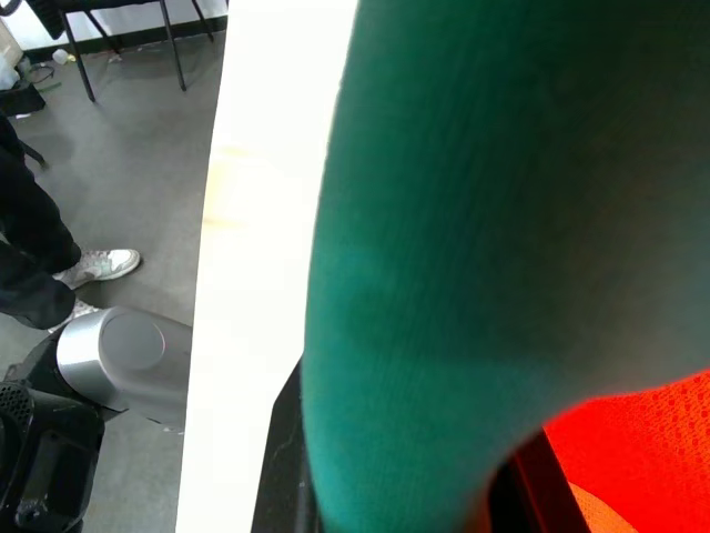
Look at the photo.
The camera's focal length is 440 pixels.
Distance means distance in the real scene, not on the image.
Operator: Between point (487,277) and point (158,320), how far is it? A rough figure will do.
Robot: ~34 cm
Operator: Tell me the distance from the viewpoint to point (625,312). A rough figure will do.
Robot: ~6 cm
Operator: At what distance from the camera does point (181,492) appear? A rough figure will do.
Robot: ~20 cm
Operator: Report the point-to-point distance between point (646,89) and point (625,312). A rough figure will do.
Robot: ~3 cm
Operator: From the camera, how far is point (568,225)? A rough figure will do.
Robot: ~6 cm
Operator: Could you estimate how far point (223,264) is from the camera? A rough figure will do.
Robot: ~28 cm
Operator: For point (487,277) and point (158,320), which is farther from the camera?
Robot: point (158,320)
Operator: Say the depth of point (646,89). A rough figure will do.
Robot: ~5 cm
